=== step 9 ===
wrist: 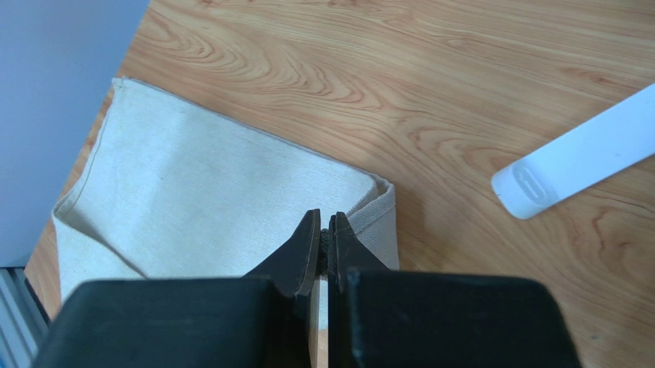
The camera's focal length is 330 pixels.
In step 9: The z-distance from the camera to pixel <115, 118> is 40.8 cm.
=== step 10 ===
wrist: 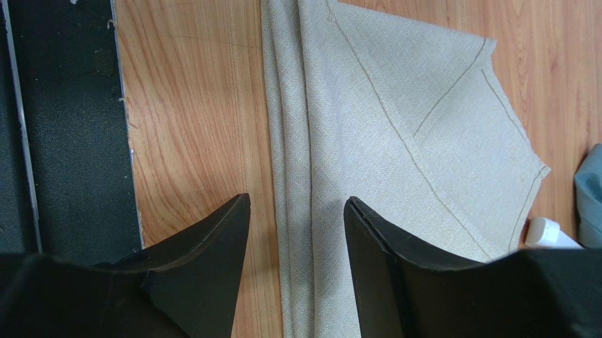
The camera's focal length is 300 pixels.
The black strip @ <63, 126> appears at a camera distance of 12.8 cm.
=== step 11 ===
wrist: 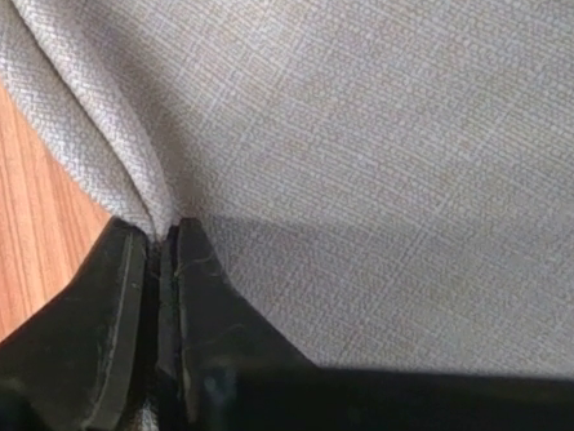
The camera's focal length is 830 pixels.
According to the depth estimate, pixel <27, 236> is 18.4 cm from the camera.
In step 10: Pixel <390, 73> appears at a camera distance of 21.1 cm.
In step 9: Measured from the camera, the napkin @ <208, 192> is 31.3 cm away.
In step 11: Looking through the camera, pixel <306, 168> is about 14.9 cm away.
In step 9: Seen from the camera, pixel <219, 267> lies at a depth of 29.2 cm.
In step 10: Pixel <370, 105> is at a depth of 20.2 cm.
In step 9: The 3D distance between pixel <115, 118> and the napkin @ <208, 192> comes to 19.8 cm.
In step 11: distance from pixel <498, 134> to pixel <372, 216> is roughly 2.5 cm
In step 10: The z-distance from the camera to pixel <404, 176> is 22.1 cm.
